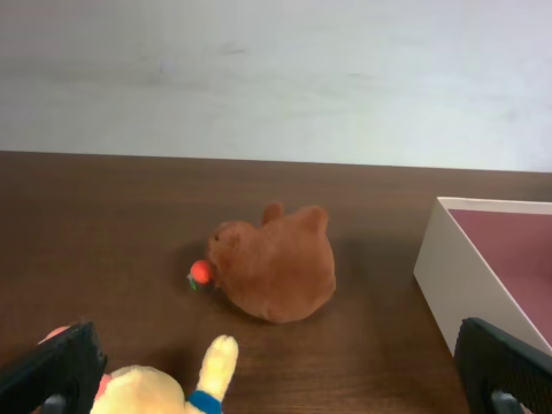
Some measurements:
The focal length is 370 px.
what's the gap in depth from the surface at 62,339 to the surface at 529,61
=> The surface at 529,61 is more remote from the camera than the surface at 62,339 by 479 mm.
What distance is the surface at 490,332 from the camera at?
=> From the lens, the surface at 490,332 is about 81 mm away.
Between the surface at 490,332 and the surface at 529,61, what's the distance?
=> The distance of the surface at 490,332 from the surface at 529,61 is about 639 mm.
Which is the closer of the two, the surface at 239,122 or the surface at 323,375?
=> Checking the surface at 239,122 against the surface at 323,375, the one with less depth is the surface at 323,375.
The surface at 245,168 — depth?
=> Measured from the camera, the surface at 245,168 is 595 mm away.
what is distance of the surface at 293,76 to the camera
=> From where the picture was taken, the surface at 293,76 is about 563 mm away.
